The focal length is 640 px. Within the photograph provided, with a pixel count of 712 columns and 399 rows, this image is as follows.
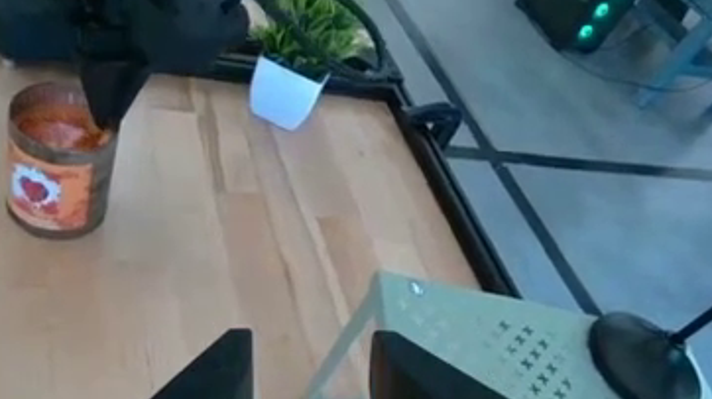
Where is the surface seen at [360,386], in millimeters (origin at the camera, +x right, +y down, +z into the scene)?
(3, 139, 472)

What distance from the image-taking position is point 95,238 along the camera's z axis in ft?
1.527

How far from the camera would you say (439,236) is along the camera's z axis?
0.636 metres

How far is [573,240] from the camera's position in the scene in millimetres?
2295

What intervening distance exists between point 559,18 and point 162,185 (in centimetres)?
334.6

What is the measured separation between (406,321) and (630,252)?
2236 mm

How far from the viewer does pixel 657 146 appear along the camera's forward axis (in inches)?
121.73

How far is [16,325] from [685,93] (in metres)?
3.839

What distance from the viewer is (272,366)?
453mm

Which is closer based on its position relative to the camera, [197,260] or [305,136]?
[197,260]

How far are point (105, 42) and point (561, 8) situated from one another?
11.408 feet

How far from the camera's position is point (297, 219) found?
57.2cm

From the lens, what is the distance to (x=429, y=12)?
321.2 cm

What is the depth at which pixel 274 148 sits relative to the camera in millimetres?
629

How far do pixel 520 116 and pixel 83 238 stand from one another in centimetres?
251.9

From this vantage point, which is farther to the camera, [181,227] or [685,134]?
[685,134]

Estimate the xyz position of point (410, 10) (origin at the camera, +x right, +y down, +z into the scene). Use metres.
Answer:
(0.235, -0.876, 3.135)

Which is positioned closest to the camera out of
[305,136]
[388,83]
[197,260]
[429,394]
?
[429,394]

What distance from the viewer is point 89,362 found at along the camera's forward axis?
1.292ft

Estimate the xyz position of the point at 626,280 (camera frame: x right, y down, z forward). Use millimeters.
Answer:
(883, 273, 2260)

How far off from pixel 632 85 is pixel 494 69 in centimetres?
89.3

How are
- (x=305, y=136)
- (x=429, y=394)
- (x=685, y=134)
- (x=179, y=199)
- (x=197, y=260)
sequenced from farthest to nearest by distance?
(x=685, y=134), (x=305, y=136), (x=179, y=199), (x=197, y=260), (x=429, y=394)

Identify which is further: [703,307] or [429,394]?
[703,307]
